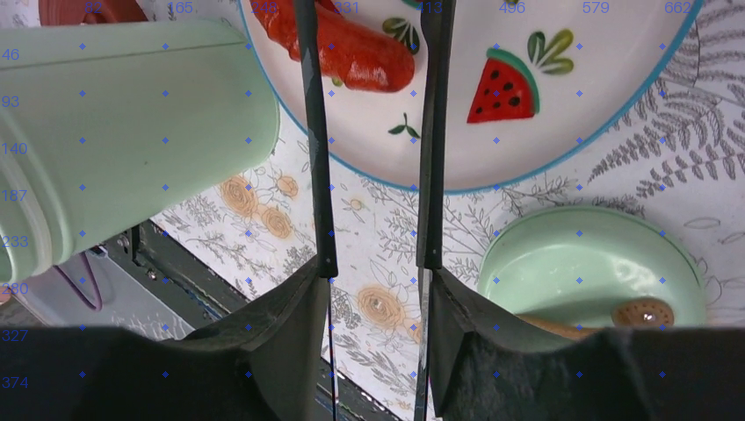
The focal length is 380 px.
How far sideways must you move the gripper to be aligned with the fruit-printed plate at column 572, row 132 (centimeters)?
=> right: 8.6
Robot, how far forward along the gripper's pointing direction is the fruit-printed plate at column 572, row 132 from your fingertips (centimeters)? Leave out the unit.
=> 5.2
